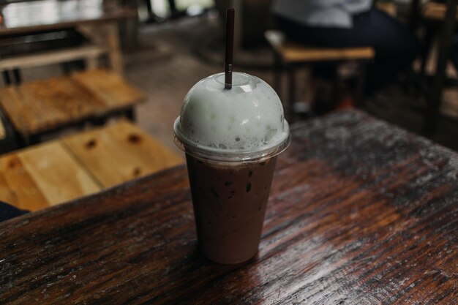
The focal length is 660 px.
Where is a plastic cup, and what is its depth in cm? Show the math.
Pixel: (230, 160)
Opposite edges: (227, 262), (235, 72)
Size in pixels = sqrt((235 - 227)^2 + (262 - 72)^2) = 190 px
Actual size ≈ 16.3 cm
Depth = focal length * actual size / size in pixels = 660 * 16.3 / 190 = 56.6 cm
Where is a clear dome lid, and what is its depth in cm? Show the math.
Pixel: (232, 119)
Opposite edges: (176, 119), (287, 123)
Size in pixels = sqrt((287 - 176)^2 + (123 - 119)^2) = 111 px
Actual size ≈ 9.3 cm
Depth = focal length * actual size / size in pixels = 660 * 9.3 / 111 = 55.3 cm
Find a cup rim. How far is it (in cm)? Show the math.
Pixel: (230, 153)
Opposite edges: (175, 142), (284, 148)
Size in pixels = sqrt((284 - 175)^2 + (148 - 142)^2) = 109 px
Actual size ≈ 9.2 cm
Depth = focal length * actual size / size in pixels = 660 * 9.2 / 109 = 55.7 cm
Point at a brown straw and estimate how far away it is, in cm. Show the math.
Pixel: (229, 47)
Opposite edges: (227, 88), (230, 9)
Size in pixels = sqrt((230 - 227)^2 + (88 - 9)^2) = 79 px
Actual size ≈ 6.6 cm
Depth = focal length * actual size / size in pixels = 660 * 6.6 / 79 = 55.1 cm
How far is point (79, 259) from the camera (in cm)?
62.1
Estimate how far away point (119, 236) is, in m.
0.652
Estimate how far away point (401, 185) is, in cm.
74.4
